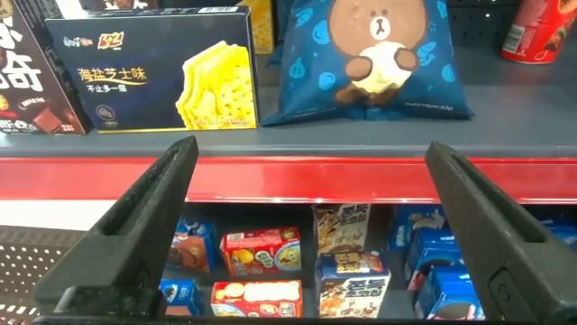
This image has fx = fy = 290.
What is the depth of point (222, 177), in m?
0.28
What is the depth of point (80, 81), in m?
0.27
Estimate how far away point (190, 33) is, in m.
0.24
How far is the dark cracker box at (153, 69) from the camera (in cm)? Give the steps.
Actual span: about 17.0 cm
Edge pixels: (70, 72), (252, 67)
Apparent span = sqrt((252 - 70)^2 + (72 - 67)^2) = 182 px
Depth = focal length * actual span / apparent span = 290 * 17.0 / 182 = 27.1 cm
